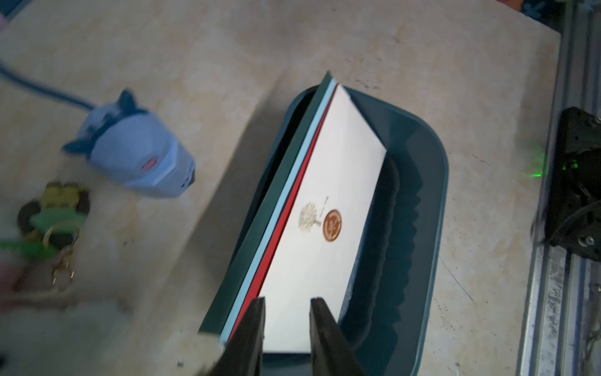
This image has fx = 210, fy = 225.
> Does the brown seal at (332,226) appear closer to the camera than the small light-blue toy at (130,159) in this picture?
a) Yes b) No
b) No
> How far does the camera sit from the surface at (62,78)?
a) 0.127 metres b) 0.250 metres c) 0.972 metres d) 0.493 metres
b) 0.250 metres
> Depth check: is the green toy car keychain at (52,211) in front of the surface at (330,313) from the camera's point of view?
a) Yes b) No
b) No
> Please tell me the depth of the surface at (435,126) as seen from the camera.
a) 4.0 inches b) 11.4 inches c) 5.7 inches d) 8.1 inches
b) 11.4 inches
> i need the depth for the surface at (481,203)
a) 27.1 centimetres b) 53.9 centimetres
a) 27.1 centimetres
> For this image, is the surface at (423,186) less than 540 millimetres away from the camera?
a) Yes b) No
a) Yes
